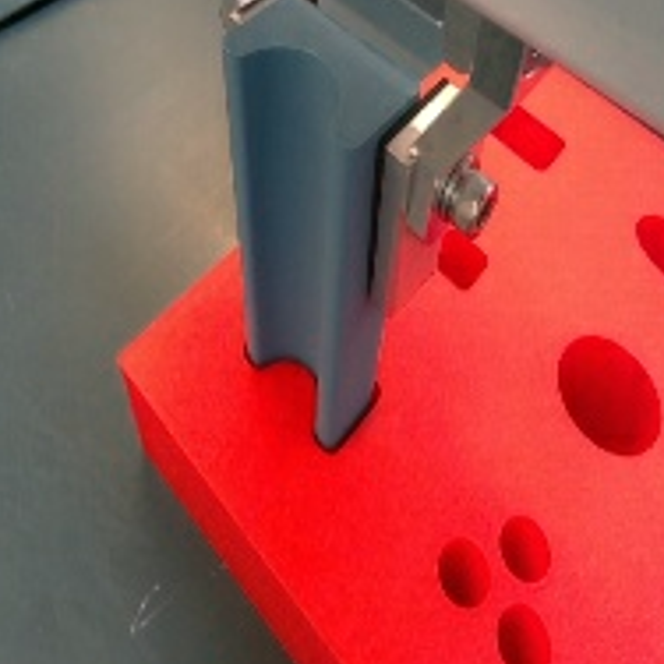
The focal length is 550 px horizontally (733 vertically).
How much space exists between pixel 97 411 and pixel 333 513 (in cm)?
11.4

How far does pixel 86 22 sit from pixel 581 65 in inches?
13.31

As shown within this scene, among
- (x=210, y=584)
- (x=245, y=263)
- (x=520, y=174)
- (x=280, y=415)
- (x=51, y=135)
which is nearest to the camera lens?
(x=245, y=263)

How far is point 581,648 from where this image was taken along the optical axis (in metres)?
0.154

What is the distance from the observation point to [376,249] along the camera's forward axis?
125 millimetres

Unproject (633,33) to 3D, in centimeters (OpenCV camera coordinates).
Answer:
(3.4, -2.5, 6.2)

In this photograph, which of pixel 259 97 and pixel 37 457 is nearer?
pixel 259 97

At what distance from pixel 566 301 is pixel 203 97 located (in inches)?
8.35

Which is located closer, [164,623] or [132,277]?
[164,623]

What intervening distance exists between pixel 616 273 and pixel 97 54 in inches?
11.37

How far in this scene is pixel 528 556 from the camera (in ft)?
0.565

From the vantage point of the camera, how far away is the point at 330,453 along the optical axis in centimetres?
17.1

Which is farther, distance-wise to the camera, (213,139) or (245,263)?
(213,139)

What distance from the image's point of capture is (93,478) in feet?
0.686

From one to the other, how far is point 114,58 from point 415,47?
18.5 centimetres

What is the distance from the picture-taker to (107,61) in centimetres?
31.6

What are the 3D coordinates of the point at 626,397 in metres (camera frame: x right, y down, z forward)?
(0.109, 0.018, 0.207)

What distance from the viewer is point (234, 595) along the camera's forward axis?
19.7cm

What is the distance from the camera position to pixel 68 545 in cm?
19.7

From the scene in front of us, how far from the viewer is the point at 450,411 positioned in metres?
0.182

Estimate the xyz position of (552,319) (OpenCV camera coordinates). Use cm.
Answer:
(8.0, -0.3, 20.3)

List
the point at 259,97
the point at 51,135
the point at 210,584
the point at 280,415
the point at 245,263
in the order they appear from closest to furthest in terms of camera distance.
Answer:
1. the point at 259,97
2. the point at 245,263
3. the point at 280,415
4. the point at 210,584
5. the point at 51,135

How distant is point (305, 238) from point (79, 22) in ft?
0.875
